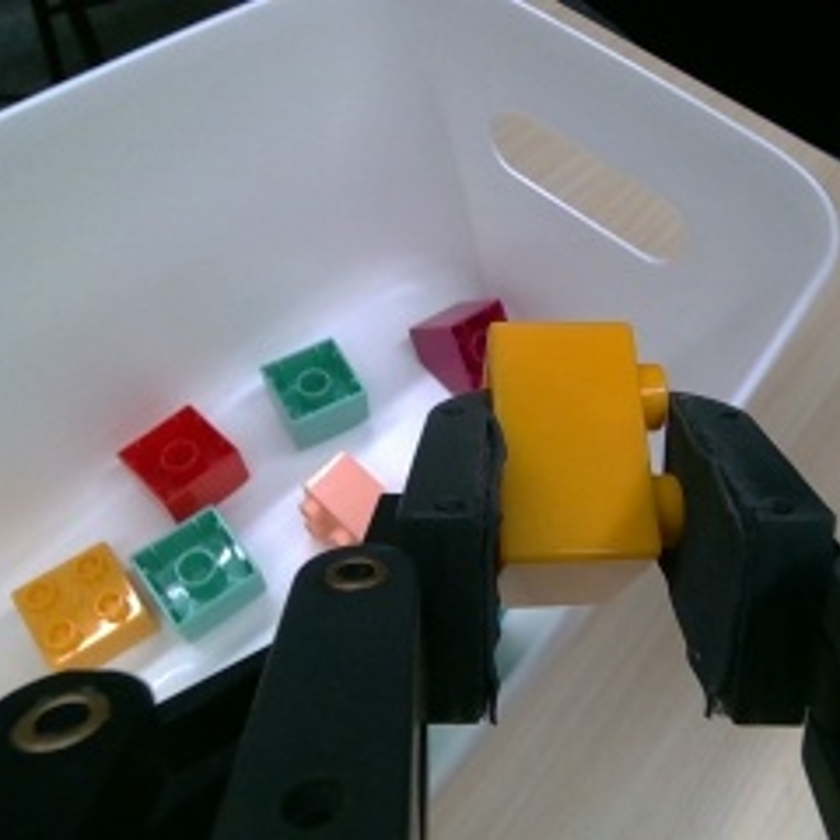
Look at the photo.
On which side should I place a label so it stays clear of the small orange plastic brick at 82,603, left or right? Right
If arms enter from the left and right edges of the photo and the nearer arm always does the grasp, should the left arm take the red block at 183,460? Yes
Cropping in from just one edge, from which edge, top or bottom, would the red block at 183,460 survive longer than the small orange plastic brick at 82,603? Bottom
